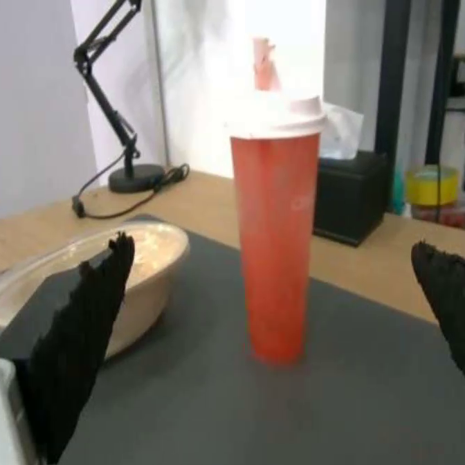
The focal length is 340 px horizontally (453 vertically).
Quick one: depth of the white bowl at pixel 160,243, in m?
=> 0.425 m from the camera.
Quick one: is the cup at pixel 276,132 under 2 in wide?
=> No
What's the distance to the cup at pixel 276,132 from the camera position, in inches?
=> It's about 10.1 in away.
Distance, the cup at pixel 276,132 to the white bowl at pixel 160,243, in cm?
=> About 22.1 cm apart.
